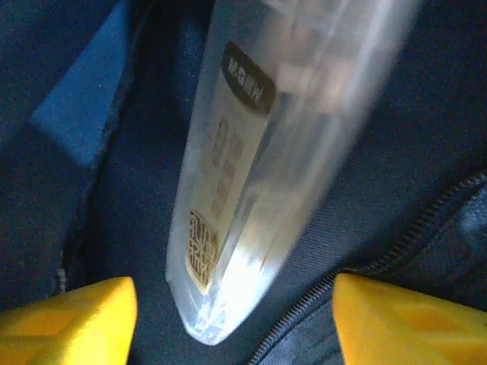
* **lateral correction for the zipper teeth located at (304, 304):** right
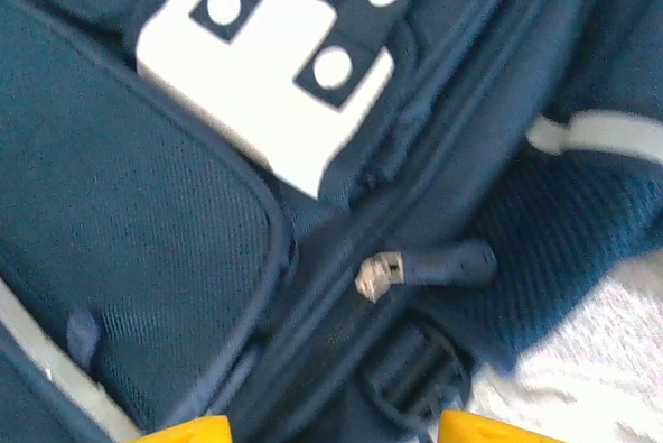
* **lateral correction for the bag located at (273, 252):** left
